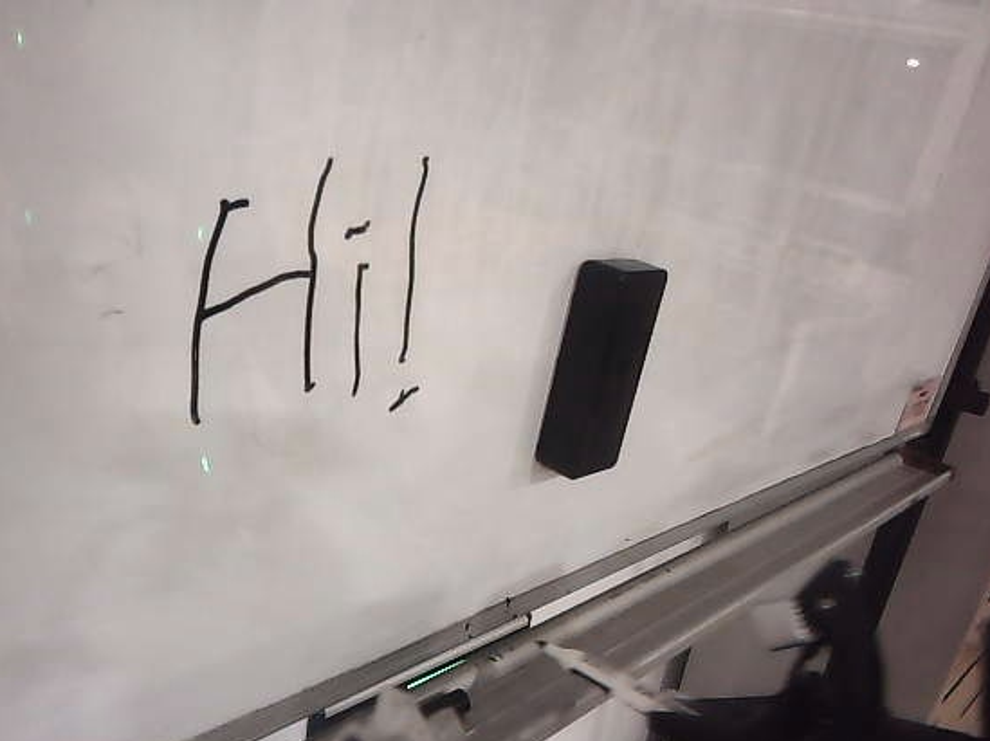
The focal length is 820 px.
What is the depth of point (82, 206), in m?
0.253
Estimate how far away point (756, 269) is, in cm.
58.4
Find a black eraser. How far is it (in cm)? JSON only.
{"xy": [615, 301], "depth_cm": 43.5}
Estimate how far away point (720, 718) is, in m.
0.432
